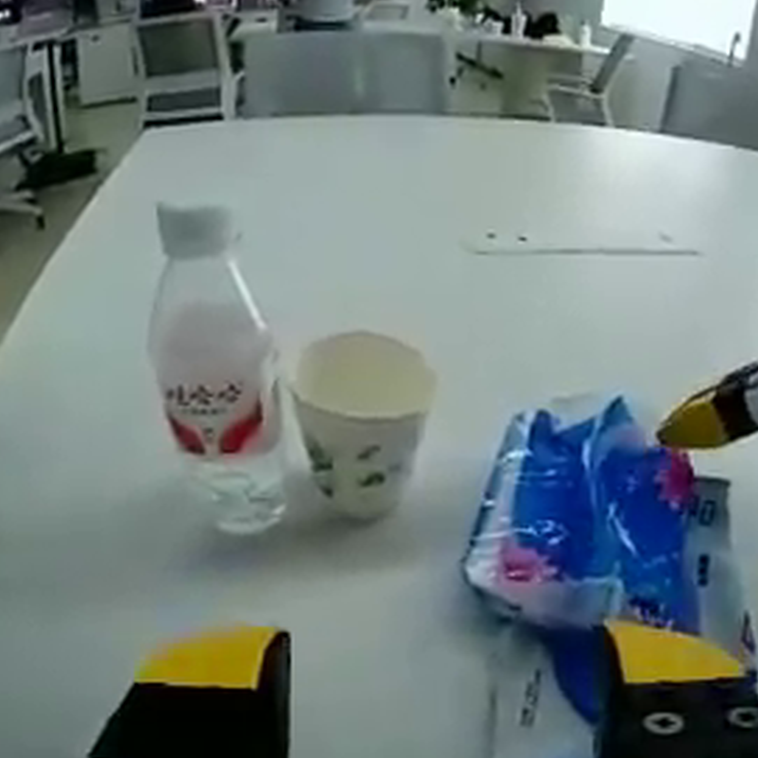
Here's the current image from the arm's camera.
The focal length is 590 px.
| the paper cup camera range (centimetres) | 31.1 |
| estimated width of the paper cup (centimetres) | 6.0 |
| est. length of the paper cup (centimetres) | 9.1 |
